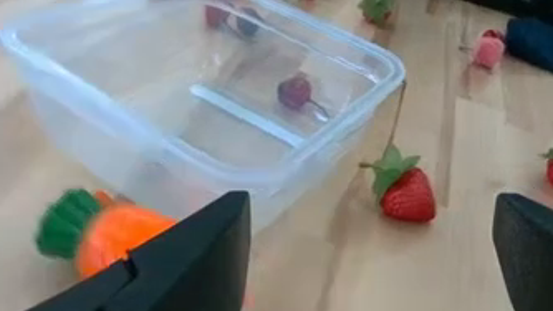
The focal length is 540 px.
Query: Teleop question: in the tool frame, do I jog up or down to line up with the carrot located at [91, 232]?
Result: Shift down.
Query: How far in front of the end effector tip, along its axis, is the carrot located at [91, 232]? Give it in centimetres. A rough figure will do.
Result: About 11 centimetres, forward only.
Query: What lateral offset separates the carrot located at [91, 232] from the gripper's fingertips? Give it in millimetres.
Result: 116 millimetres left, approximately.
